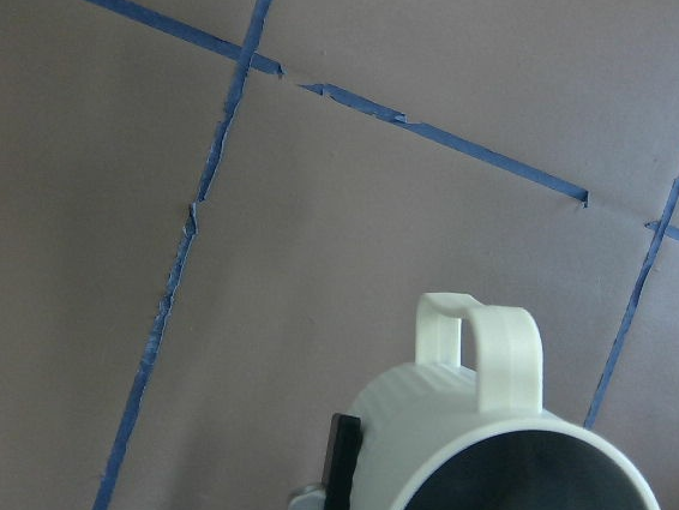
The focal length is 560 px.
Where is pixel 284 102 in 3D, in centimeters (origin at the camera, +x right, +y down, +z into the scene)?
(-3.8, -10.7, 39.0)

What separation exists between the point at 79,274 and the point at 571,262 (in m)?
0.391

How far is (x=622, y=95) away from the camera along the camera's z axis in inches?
18.66

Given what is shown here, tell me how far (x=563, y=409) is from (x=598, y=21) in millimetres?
334

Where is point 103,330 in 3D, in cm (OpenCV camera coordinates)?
(-16.1, 5.2, 37.7)

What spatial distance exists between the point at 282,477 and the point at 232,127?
26.8 cm

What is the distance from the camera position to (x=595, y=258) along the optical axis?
1.617ft

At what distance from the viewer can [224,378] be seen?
0.409m

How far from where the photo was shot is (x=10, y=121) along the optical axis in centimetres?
34.1

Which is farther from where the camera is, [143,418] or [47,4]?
[143,418]

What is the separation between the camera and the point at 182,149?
37.4 cm

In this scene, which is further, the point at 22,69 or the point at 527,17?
the point at 527,17

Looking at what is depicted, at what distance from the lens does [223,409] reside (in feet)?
1.354

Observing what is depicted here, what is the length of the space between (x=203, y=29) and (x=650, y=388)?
50.4 cm

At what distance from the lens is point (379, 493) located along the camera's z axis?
0.616 feet

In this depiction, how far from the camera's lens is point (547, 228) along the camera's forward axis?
0.473 meters

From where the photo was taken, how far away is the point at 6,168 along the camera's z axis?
1.129 ft

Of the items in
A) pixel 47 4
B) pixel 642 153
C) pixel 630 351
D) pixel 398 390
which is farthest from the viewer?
pixel 630 351

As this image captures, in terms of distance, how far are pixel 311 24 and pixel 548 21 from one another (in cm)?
19.4

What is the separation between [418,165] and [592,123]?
161mm

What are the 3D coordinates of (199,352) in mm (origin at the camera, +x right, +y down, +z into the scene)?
(-101, 70, 400)

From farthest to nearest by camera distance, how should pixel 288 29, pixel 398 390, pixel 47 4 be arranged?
pixel 288 29 > pixel 47 4 > pixel 398 390

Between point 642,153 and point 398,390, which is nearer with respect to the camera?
point 398,390
